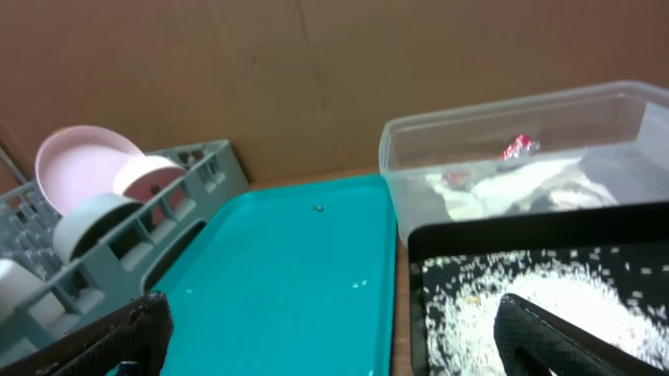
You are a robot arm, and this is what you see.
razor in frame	nope
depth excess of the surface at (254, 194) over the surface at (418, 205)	24.5cm
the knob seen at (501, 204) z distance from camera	no knob in view
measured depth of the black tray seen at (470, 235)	35.9cm
